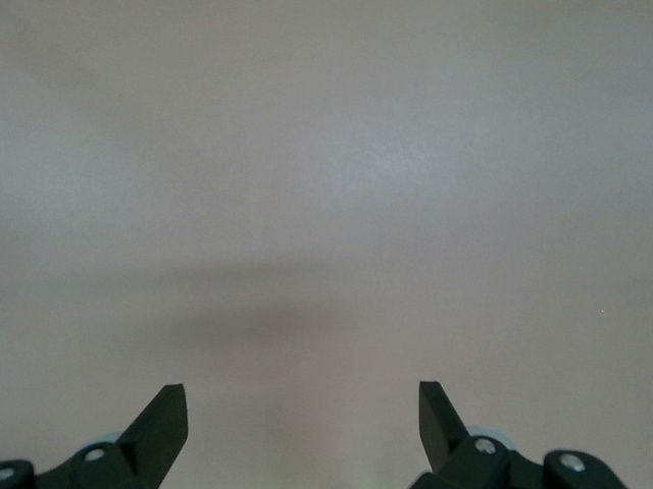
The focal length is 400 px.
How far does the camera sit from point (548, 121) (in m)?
0.608

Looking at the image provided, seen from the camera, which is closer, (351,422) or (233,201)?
(233,201)

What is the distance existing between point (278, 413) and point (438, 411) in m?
0.608

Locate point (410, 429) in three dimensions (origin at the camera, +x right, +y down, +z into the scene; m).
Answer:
(0.140, 0.315, 0.674)

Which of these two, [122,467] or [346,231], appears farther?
[346,231]

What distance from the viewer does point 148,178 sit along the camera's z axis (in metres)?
0.626

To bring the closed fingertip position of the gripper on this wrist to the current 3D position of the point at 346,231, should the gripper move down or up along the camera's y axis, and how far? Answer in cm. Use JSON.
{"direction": "up", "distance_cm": 8.3}

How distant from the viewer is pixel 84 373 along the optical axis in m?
0.668

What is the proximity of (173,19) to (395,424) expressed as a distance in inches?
29.25

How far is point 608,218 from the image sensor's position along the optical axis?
625mm

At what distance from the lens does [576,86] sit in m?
0.601

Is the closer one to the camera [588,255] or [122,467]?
[122,467]

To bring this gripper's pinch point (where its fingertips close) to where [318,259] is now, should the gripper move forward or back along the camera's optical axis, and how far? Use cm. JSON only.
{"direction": "forward", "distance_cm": 47.6}

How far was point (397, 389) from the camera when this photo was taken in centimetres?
66.5

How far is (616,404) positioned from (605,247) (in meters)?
0.274

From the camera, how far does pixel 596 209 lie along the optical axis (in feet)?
2.047

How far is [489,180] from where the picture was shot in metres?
0.621

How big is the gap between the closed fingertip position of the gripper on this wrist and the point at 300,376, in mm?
527

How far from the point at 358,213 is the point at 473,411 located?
39.1cm

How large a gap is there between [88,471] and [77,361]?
69.1cm

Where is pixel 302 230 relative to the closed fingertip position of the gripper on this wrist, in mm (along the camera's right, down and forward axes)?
(-32, -84, 470)

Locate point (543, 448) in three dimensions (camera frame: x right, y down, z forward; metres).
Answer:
(0.370, 0.351, 0.676)

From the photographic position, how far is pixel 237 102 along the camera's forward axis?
610mm

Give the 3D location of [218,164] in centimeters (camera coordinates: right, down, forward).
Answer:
(-17.4, -12.9, 62.2)

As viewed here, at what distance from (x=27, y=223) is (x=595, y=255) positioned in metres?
0.924
